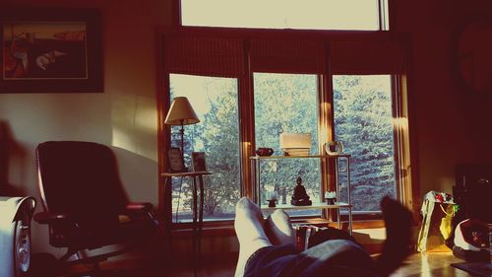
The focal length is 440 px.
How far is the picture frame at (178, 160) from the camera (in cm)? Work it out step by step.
Edge pixels: (177, 147), (177, 172)
Actual size ≈ 21.8 cm
Apparent size = 172 − 147 = 25 px
Depth = focal length × actual size / apparent size = 440 × 21.8 / 25 = 383.7 cm
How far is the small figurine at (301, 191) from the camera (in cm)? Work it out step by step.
Edge pixels: (297, 176), (310, 205)
Actual size ≈ 29.2 cm
Apparent size = √((310 − 297)² + (205 − 176)²) = 32 px
Depth = focal length × actual size / apparent size = 440 × 29.2 / 32 = 401.5 cm
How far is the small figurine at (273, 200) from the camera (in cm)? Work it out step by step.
Edge pixels: (275, 190), (270, 207)
Actual size ≈ 16.4 cm
Apparent size = √((275 − 270)² + (207 − 190)²) = 18 px
Depth = focal length × actual size / apparent size = 440 × 16.4 / 18 = 400.9 cm
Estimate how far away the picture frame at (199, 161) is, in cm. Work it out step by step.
Edge pixels: (199, 151), (199, 171)
Actual size ≈ 17.3 cm
Apparent size = 171 − 151 = 20 px
Depth = focal length × actual size / apparent size = 440 × 17.3 / 20 = 380.6 cm
